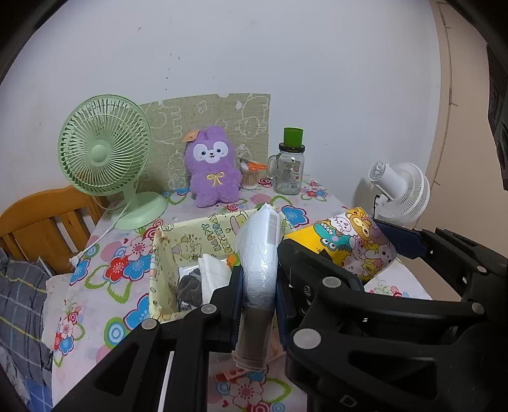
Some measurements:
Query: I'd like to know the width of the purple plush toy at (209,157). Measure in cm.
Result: roughly 12.0 cm
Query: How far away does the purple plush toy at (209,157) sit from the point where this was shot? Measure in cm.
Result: roughly 46.4 cm
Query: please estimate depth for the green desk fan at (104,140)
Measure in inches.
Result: roughly 9.9 in
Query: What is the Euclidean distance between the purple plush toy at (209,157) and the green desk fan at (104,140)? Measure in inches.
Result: roughly 10.4 in
